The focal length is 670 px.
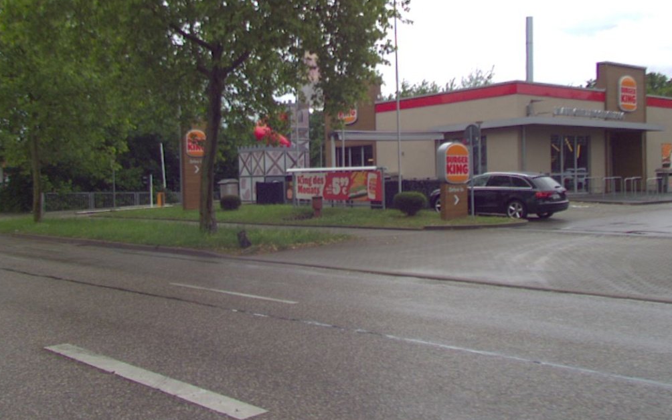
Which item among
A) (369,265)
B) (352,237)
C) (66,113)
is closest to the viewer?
(369,265)

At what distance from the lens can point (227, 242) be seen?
16657 millimetres

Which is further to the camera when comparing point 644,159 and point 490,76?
point 490,76

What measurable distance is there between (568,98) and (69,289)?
1087 inches

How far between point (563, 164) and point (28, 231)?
2405 centimetres

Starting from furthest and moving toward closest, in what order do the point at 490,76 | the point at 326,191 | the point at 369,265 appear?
the point at 490,76, the point at 326,191, the point at 369,265

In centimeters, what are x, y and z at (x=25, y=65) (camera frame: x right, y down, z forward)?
(-1249, -566, 2614)

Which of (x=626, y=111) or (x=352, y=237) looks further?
(x=626, y=111)

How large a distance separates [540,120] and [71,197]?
27522 mm

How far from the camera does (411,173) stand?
35.4 metres

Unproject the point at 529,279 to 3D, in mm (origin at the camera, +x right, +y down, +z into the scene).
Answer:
(3119, 1091, 11024)

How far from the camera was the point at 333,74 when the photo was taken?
1600cm

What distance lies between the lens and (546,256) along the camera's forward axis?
13.4 m

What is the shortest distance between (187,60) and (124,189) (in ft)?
71.4

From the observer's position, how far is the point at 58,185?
40112 millimetres

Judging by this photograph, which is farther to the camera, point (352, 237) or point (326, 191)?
point (326, 191)

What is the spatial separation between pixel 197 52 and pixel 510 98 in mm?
16797

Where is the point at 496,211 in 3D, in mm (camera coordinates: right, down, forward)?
(4996, 28, 21092)

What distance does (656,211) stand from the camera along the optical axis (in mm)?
24054

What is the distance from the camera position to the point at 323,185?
25277 millimetres

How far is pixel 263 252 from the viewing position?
1592 centimetres

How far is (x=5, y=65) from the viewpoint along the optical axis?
23.6 meters

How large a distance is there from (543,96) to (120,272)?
77.8 ft
